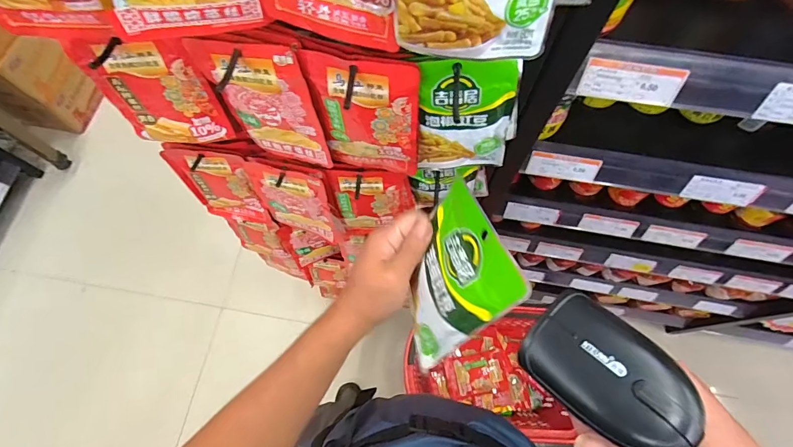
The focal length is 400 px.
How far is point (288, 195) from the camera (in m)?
0.565
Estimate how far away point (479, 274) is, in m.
0.330
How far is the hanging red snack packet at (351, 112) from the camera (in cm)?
41.6
